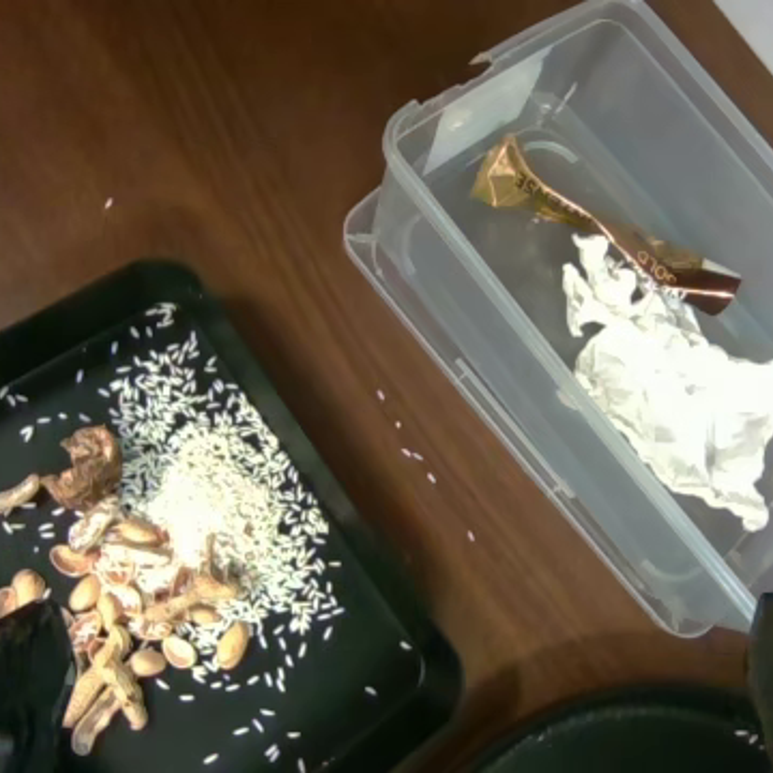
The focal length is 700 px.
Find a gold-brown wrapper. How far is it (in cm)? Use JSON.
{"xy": [507, 185], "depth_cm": 42.5}
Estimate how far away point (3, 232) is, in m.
0.374
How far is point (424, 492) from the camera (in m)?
0.392
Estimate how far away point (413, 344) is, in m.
0.411
